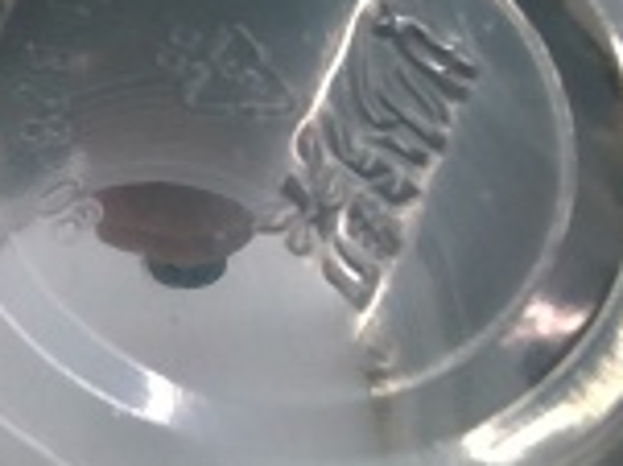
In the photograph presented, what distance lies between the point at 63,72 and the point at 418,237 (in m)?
0.036

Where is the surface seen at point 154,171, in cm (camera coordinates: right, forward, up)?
(-1.5, 8.3, 0.6)

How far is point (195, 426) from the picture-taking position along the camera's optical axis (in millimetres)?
79

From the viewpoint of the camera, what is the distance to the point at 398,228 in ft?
0.284

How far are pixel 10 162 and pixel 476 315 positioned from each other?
44 mm

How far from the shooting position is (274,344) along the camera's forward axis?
0.276 ft

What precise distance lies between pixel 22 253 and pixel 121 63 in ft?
0.066

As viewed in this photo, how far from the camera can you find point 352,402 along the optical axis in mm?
84

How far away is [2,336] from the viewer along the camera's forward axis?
7.4cm

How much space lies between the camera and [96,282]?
0.261ft

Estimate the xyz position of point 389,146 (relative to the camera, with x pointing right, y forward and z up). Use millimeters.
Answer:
(7, 87, 8)

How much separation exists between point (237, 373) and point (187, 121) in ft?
0.077

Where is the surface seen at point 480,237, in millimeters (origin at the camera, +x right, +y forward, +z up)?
(15, 87, 0)

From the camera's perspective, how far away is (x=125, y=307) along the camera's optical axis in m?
0.080

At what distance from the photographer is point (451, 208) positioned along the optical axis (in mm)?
87

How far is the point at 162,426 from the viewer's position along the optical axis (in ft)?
0.256

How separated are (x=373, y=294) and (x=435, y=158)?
0.014 metres
